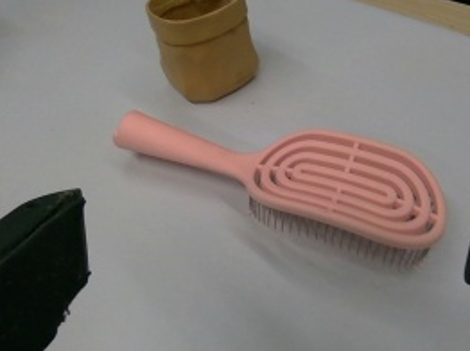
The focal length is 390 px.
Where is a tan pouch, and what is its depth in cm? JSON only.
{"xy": [208, 56], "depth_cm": 30.2}
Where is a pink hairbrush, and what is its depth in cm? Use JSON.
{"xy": [338, 185], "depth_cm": 22.7}
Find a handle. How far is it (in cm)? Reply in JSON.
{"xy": [142, 135], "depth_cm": 27.6}
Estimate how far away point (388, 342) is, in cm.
19.9
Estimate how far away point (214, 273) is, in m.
0.235
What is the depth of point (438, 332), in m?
0.199
